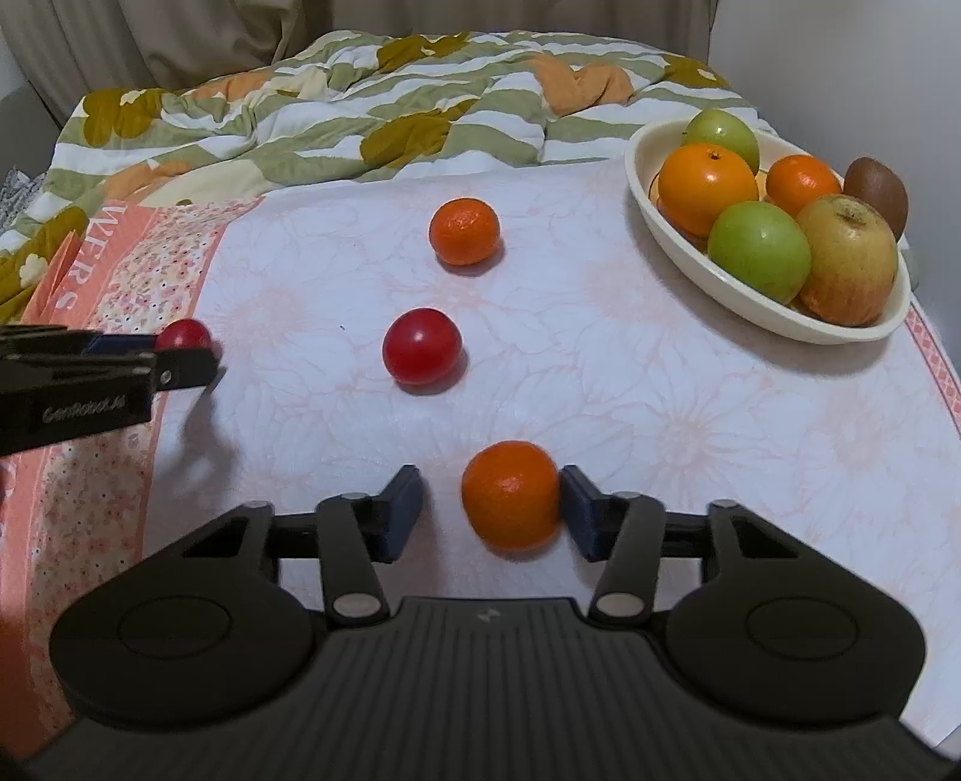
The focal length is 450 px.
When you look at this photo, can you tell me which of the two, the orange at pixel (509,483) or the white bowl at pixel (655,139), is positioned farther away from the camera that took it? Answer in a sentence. Between the orange at pixel (509,483) and the white bowl at pixel (655,139), the more distant from the lens is the white bowl.
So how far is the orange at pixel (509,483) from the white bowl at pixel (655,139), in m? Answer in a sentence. The vector from the orange at pixel (509,483) to the white bowl at pixel (655,139) has a length of 0.242 metres.
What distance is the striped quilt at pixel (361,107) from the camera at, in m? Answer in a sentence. The distance between the lens and the striped quilt at pixel (361,107) is 0.708 metres.
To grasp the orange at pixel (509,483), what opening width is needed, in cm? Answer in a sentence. Width-wise, the orange at pixel (509,483) comes in at 3.0 centimetres.
